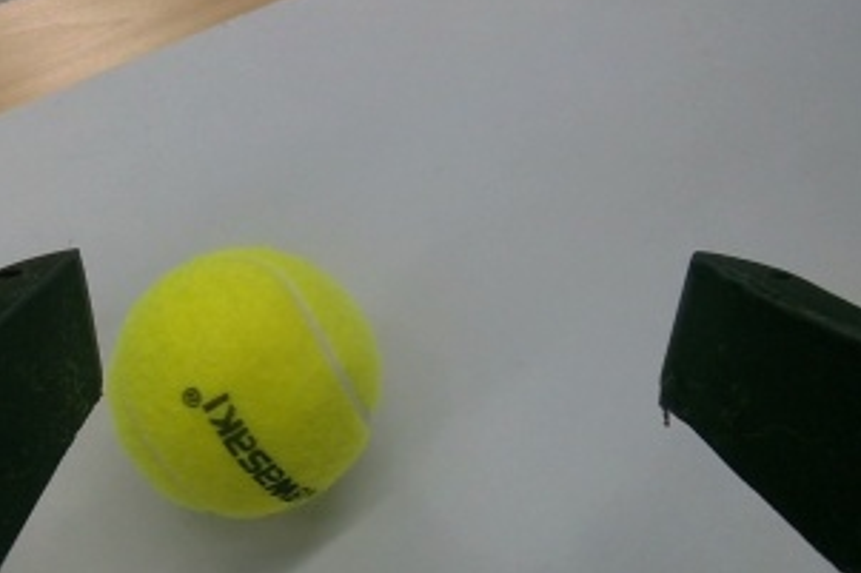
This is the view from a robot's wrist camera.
the yellow tennis ball width (real): 6.2 cm.
the yellow tennis ball depth from viewpoint: 12.6 cm.
